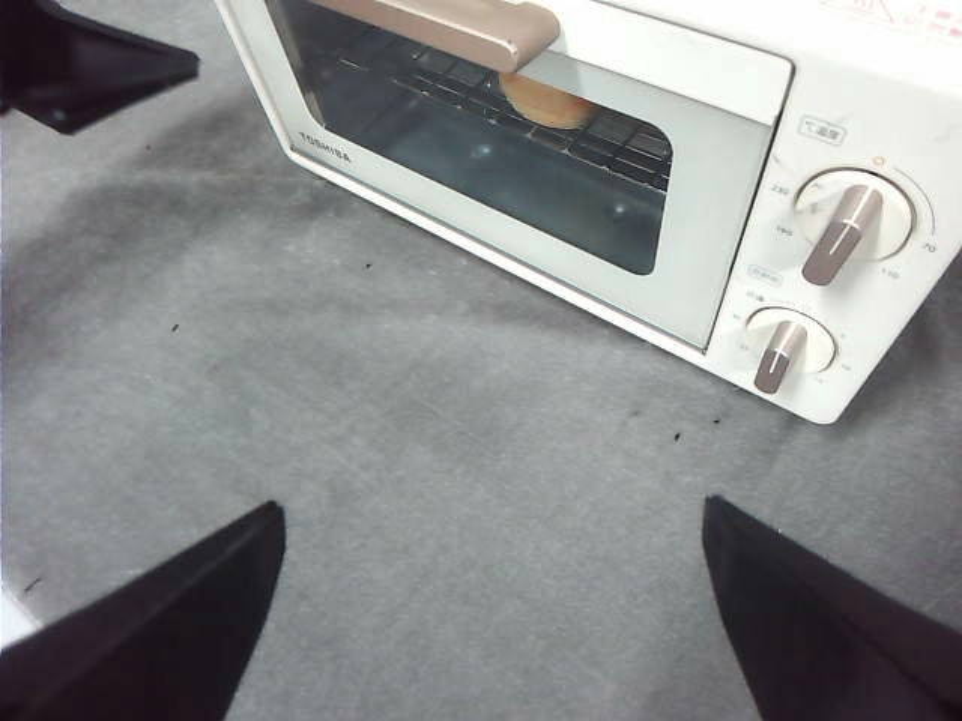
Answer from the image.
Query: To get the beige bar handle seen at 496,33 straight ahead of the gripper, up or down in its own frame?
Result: up
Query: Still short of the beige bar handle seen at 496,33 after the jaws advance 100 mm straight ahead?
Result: yes
